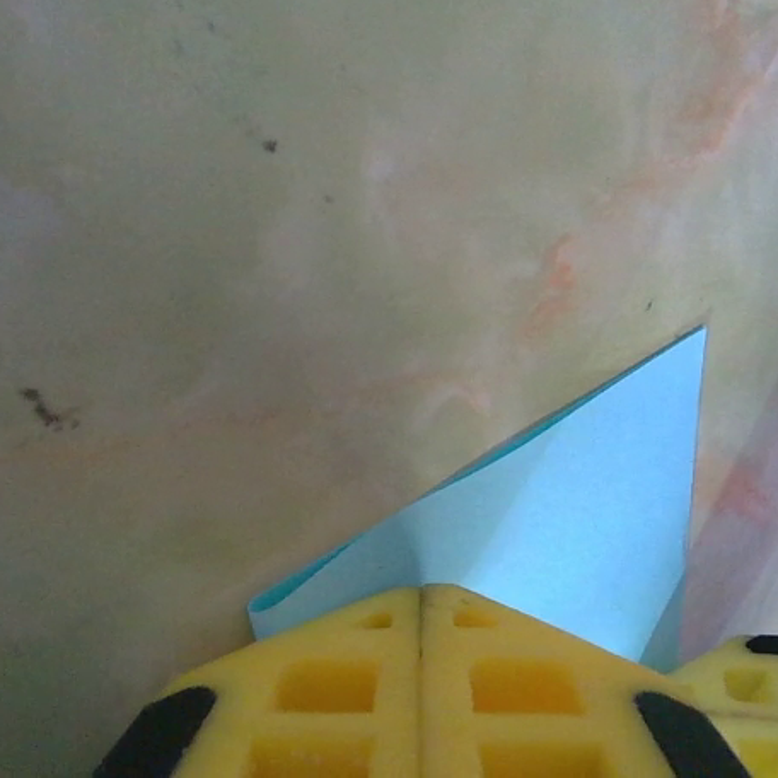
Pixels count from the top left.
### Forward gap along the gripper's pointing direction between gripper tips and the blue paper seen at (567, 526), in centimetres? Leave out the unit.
1.9

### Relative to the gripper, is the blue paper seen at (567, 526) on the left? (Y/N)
N.

